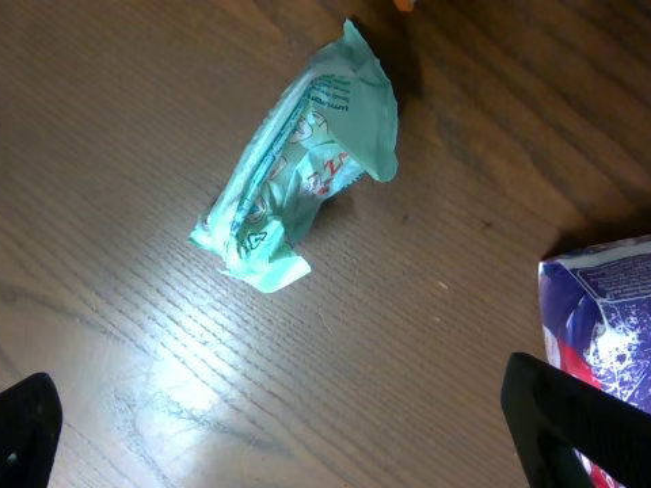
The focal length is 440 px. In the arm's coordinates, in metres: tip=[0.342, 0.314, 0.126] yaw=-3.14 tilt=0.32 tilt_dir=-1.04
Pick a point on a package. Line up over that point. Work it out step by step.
Package: at (623, 289)
Going straight down, the gripper lands at: (313, 271)
Gap right in the picture ≈ 0.118 m
Gap up in the picture ≈ 0.009 m, ignoring height (the point only appears below the landing spot because of the viewpoint)
Picture right, in the arm's axes = (cos(yaw), sin(yaw)) = (cos(-3.14), sin(-3.14)) = (-1.000, -0.002)
Picture up, in the arm's axes = (-sin(yaw), cos(yaw)) = (0.002, -1.000)
Move = gap right × picture right + gap up × picture up = 0.118 × (-1.000, -0.002) + 0.009 × (0.002, -1.000) = (-0.118, -0.009) m
Goal = tip + move = (0.342, 0.314) + (-0.118, -0.009) = (0.224, 0.305) m
Length of the move = √((-0.118)² + (-0.009)²) = 0.118 m
Already lined up (within 0.02 m)? 0.118 ≥ 0.02, so no
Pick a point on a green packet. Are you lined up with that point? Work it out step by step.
Green packet: at (270, 197)
Going straight down, the gripper lands at: (313, 271)
Gap right in the picture ≈ -0.015 m
Gap up in the picture ≈ 0.040 m
Picture right, in the arm's axes = (cos(yaw), sin(yaw)) = (cos(-3.14), sin(-3.14)) = (-1.000, -0.002)
Picture up, in the arm's axes = (-sin(yaw), cos(yaw)) = (0.002, -1.000)
Move = gap right × picture right + gap up × picture up = -0.015 × (-1.000, -0.002) + 0.040 × (0.002, -1.000) = (0.015, -0.040) m
Goal = tip + move = (0.342, 0.314) + (0.015, -0.040) = (0.357, 0.274) m
Length of the move = √(0.015² + (-0.040)²) = 0.043 m
Lined up (within 0.02 m)? 0.043 ≥ 0.02, so no
